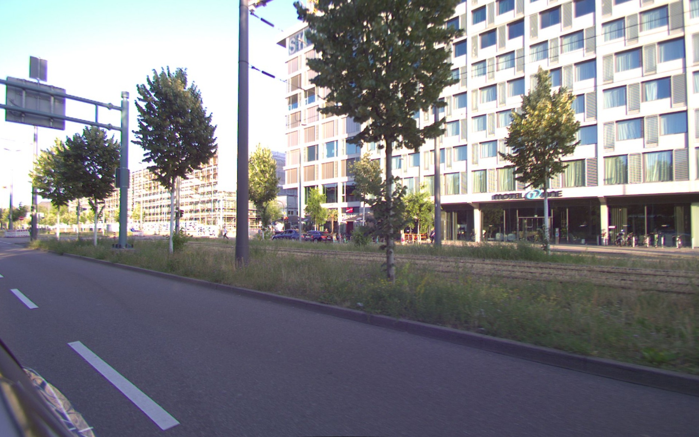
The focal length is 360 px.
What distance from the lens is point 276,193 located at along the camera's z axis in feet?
93.7

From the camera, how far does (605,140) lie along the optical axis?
3076 centimetres

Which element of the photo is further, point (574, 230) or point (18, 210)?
point (574, 230)

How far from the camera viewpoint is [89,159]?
20684mm

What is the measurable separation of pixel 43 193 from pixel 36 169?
21.5 ft

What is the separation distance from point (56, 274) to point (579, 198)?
3768cm

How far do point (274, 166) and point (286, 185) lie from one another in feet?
113

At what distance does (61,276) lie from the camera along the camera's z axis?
11005 millimetres

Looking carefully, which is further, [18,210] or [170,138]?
[18,210]

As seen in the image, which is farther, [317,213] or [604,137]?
[317,213]

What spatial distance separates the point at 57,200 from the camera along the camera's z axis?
26.5m

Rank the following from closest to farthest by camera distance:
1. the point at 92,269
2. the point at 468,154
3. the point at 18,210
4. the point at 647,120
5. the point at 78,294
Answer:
the point at 78,294, the point at 92,269, the point at 647,120, the point at 468,154, the point at 18,210

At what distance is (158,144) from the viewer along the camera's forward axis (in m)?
13.9

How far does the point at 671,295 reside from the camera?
21.0 ft

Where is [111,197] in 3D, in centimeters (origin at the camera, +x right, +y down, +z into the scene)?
(-1323, -109, 2067)

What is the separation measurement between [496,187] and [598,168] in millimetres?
8637

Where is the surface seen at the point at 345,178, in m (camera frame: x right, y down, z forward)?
(0.21, -5.46, 53.21)

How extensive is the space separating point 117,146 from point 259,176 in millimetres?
9854

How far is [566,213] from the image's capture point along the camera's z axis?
62936 millimetres

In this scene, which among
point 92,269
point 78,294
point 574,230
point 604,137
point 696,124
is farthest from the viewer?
point 574,230

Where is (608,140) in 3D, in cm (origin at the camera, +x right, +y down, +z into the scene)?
(2226, -632, 3058)

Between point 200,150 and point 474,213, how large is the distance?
107ft

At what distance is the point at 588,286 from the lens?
7156 millimetres
